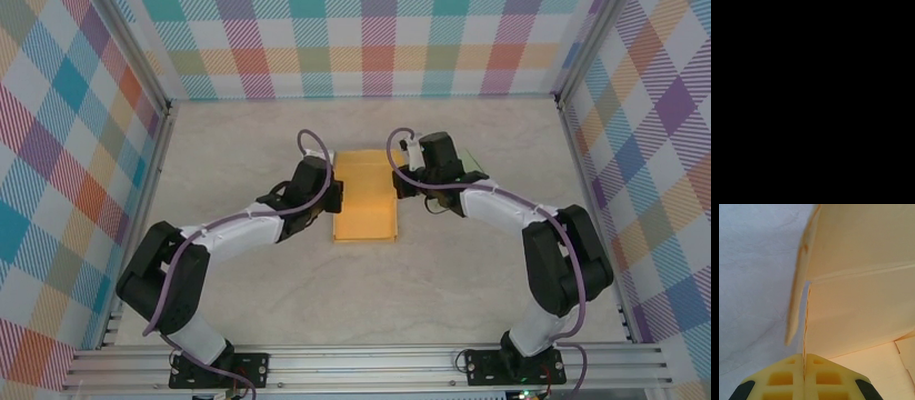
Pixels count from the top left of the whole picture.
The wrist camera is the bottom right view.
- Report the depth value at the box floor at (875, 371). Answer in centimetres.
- approximately 20.0 centimetres
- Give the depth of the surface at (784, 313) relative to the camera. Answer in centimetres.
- approximately 20.7 centimetres
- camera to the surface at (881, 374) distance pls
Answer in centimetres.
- approximately 20.0 centimetres
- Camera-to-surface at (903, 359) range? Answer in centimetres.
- approximately 21.0 centimetres
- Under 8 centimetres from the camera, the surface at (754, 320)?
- no
